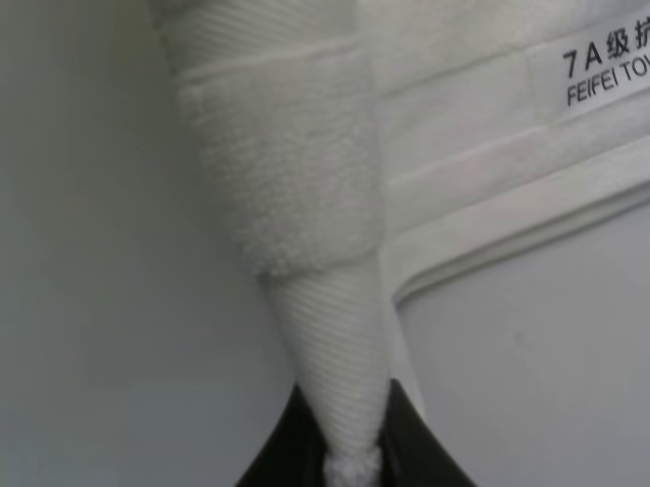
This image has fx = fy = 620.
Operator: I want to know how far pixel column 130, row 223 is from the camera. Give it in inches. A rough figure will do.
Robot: 8
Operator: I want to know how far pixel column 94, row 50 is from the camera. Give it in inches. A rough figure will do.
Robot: 8
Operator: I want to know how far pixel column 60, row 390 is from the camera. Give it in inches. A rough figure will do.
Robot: 9
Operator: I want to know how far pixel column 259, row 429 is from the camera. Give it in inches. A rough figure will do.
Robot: 10
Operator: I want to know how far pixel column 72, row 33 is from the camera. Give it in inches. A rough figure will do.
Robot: 7
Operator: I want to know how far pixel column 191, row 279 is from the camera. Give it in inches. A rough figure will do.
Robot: 9
